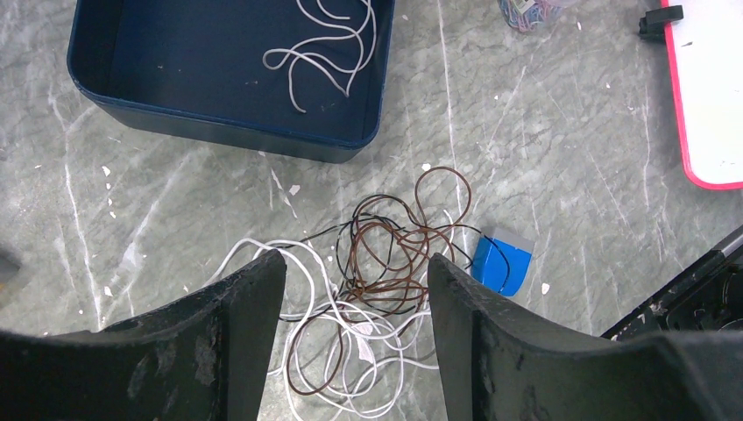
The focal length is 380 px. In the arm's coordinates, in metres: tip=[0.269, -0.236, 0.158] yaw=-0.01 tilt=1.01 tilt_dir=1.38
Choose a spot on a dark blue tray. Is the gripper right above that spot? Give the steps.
Dark blue tray: pixel (166, 54)
Where the gripper would land: (307, 253)
Error right in the picture ≈ -0.106 m
Error up in the picture ≈ 0.141 m
Picture right, in the arm's axes = (cos(yaw), sin(yaw)) = (cos(-0.01), sin(-0.01)) = (1.000, -0.010)
Picture up, in the arm's axes = (-sin(yaw), cos(yaw)) = (0.010, 1.000)
Move = error right · picture right + error up · picture up = -0.106 · (1.000, -0.010) + 0.141 · (0.010, 1.000) = (-0.105, 0.142) m
Goal = tip + move = (0.269, -0.236) + (-0.105, 0.142) = (0.164, -0.094) m
Length of the move = √((-0.105)² + 0.142²) = 0.177 m
Lined up (within 0.02 m)? 0.177 ≥ 0.02, so no
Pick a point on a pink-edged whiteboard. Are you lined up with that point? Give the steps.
Pink-edged whiteboard: pixel (705, 35)
Where the gripper would land: (307, 253)
Error right in the picture ≈ 0.359 m
Error up in the picture ≈ 0.208 m
Picture right, in the arm's axes = (cos(yaw), sin(yaw)) = (cos(-0.01), sin(-0.01)) = (1.000, -0.010)
Picture up, in the arm's axes = (-sin(yaw), cos(yaw)) = (0.010, 1.000)
Move = error right · picture right + error up · picture up = 0.359 · (1.000, -0.010) + 0.208 · (0.010, 1.000) = (0.361, 0.204) m
Goal = tip + move = (0.269, -0.236) + (0.361, 0.204) = (0.630, -0.032) m
Length of the move = √(0.361² + 0.204²) = 0.415 m
Lined up (within 0.02 m)? 0.415 ≥ 0.02, so no
